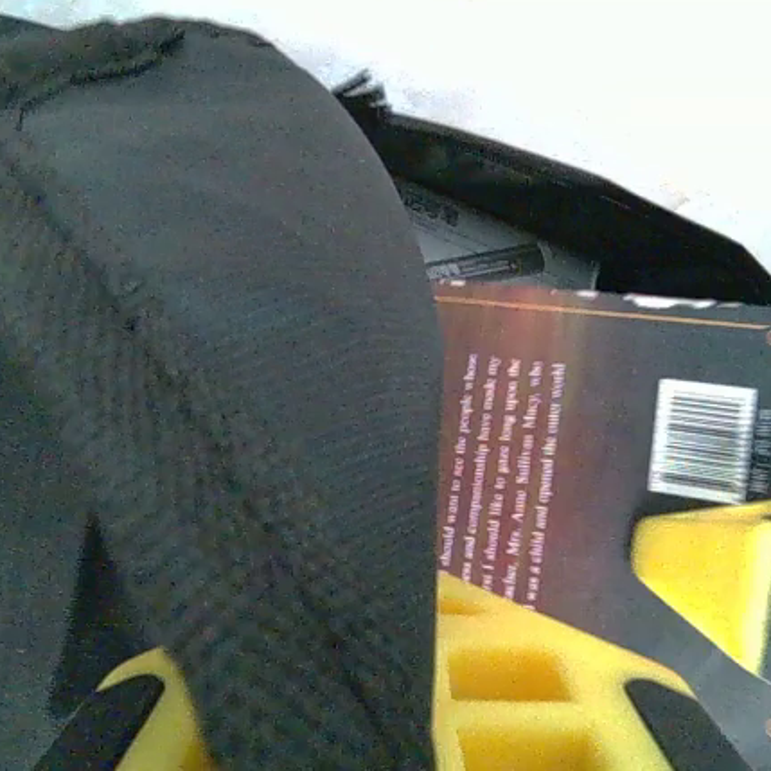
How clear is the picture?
It's grainy and a bit soft, with the pale background at the top washed out.
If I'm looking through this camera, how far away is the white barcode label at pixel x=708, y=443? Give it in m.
0.191
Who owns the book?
Can't tell from the photo.
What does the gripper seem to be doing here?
It seems to be reaching around a dark item to pick it up or move it, though the exact task isn't clear.
